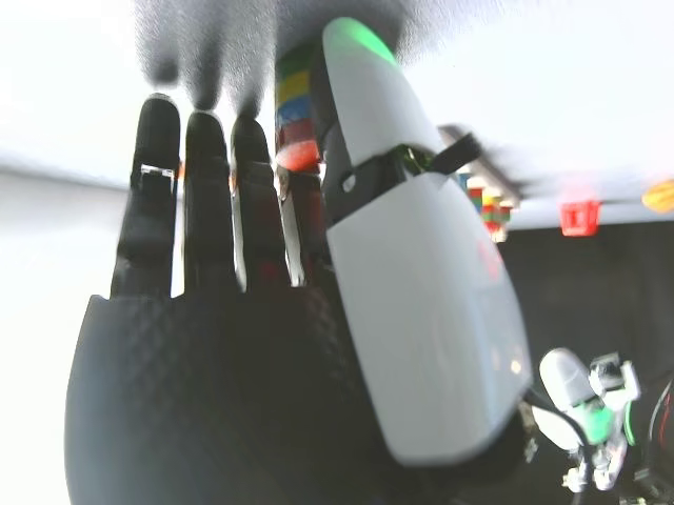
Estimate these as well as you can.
Input: Judging by depth only, is pixel (x=539, y=112) nearer to the viewer than pixel (x=617, y=41)?
[A] No
[B] Yes
Output: [A]
Input: From pixel (x=617, y=41), how far is pixel (x=555, y=35)?
[A] 12 millimetres
[B] 26 millimetres
Output: [B]
Input: Nearer to camera: pixel (x=10, y=391), or pixel (x=555, y=35)?
[A] pixel (x=555, y=35)
[B] pixel (x=10, y=391)
Output: [A]
Input: How far away from the viewer does pixel (x=209, y=103) sit?
[A] 159 millimetres
[B] 258 millimetres
Output: [A]
